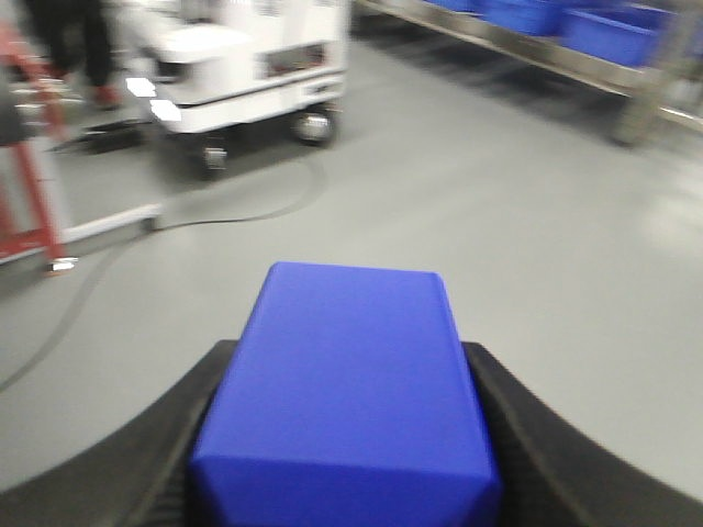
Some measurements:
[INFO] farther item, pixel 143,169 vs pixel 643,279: pixel 143,169
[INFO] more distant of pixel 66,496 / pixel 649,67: pixel 649,67
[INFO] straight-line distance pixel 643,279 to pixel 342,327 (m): 1.87
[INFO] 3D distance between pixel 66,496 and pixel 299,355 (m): 0.04
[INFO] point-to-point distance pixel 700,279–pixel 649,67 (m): 1.00
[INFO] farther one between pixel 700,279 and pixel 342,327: pixel 700,279
